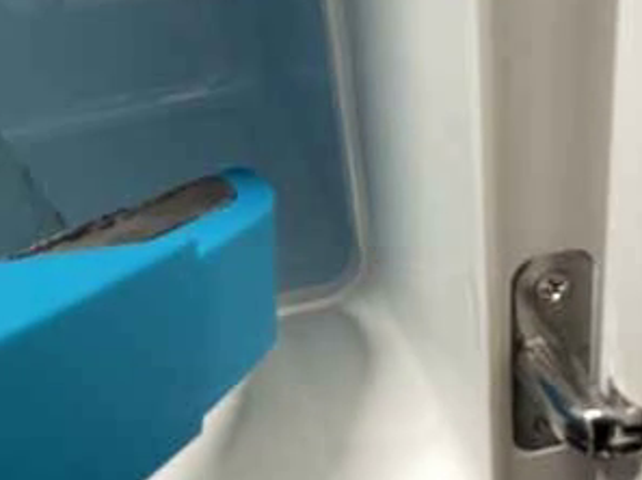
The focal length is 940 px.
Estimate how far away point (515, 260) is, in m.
0.129
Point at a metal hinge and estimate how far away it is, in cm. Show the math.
Position in the image: (569, 366)
Edge pixels: (590, 254), (590, 455)
Size in the image = 455 − 254 = 201 px
Real size ≈ 2.7 cm
Depth = focal length × real size / size in the image = 940 × 2.7 / 201 = 12.6 cm
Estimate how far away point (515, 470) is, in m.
0.151
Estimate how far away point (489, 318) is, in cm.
13.5
